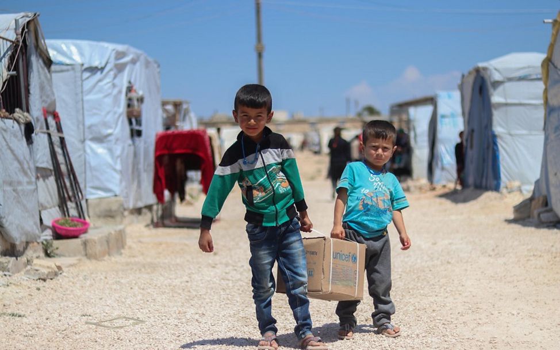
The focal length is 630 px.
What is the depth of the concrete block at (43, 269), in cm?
625.0
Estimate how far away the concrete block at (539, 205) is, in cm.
943.8
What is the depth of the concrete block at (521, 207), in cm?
981.2
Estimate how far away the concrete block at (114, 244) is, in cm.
836.7
